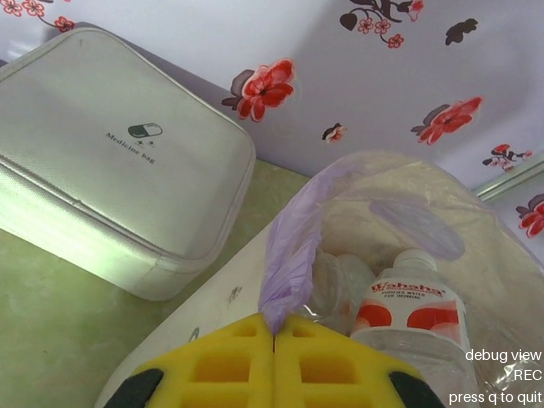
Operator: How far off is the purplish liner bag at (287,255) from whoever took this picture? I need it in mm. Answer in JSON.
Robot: {"result_mm": 107}
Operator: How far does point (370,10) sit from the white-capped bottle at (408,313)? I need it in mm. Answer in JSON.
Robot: {"result_mm": 386}
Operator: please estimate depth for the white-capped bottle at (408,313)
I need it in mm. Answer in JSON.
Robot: {"result_mm": 200}
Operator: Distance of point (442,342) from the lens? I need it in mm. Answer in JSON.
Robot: {"result_mm": 187}
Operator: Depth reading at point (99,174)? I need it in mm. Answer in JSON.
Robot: {"result_mm": 322}
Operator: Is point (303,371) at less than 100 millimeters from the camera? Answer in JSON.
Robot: {"result": true}
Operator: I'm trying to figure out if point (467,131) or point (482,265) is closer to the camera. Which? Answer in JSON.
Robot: {"result": "point (482,265)"}
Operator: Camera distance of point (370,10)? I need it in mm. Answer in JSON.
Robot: {"result_mm": 438}
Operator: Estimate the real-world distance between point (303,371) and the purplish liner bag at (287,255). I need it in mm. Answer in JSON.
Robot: {"result_mm": 41}
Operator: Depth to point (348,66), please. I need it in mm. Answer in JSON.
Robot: {"result_mm": 502}
